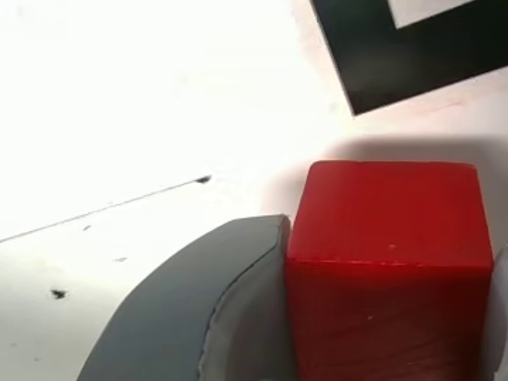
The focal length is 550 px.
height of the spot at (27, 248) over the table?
0 millimetres

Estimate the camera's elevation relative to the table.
147 millimetres

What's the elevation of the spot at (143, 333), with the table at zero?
91 millimetres

